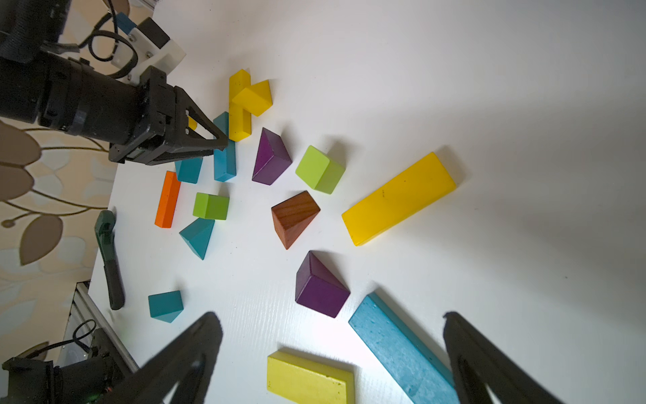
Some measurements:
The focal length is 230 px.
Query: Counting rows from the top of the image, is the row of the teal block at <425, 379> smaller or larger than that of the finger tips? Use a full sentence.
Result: The row number is larger for the teal block at <425, 379>.
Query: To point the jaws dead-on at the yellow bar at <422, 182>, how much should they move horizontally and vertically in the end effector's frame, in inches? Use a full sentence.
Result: The sideways and vertical offset from the gripper's axis to the yellow bar at <422, 182> is 2.8 inches right and 0.8 inches up.
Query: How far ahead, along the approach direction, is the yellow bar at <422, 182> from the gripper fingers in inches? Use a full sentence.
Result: For the fingertips to be even with the yellow bar at <422, 182>, the arm must advance 3.8 inches.
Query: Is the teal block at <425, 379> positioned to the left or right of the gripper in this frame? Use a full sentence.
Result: To line up with the teal block at <425, 379>, the gripper must shift right.
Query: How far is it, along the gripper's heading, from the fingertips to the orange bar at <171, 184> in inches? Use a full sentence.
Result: The fingertips would come level with the orange bar at <171, 184> after a forward move of 11.0 inches.
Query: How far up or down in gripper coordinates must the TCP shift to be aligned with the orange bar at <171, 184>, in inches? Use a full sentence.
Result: The up/down move of the end effector in its own frame that lines it up with the orange bar at <171, 184> is 2.4 inches down.
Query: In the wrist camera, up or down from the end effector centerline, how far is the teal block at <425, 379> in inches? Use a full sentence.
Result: For the arm to point straight at the teal block at <425, 379>, its up/down shift in the gripper's own frame is 3.3 inches down.
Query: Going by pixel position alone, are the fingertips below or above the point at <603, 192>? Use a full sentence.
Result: The fingertips appear below the point at <603, 192> in the camera image.
